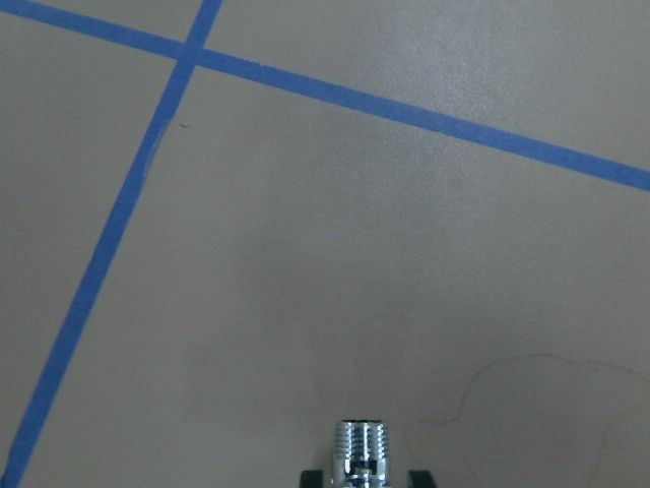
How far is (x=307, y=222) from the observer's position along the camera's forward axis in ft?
0.75

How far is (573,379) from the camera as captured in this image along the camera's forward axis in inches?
8.23

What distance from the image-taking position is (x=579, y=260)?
0.22 m

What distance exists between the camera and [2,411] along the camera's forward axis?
0.708 ft

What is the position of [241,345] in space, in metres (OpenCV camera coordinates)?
(-0.039, 0.048, 0.218)

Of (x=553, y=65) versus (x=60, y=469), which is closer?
(x=60, y=469)

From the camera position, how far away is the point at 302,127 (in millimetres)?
239

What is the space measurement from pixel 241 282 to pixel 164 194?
2.37 inches

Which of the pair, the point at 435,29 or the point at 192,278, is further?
the point at 435,29

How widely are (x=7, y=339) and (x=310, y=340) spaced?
0.475ft

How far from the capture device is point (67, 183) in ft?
0.78

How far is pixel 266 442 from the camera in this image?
209 millimetres

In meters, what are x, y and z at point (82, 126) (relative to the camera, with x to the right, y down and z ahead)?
(-0.127, -0.061, 0.245)

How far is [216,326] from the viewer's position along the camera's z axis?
220mm

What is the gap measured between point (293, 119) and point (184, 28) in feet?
0.26

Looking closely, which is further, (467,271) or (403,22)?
(403,22)

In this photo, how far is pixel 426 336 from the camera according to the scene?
21.6cm

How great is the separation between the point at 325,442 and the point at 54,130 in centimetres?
20.8

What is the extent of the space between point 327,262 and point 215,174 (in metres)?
0.07

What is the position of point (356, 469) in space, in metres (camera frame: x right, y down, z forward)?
(0.011, 0.080, 0.166)

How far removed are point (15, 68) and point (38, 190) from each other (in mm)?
73
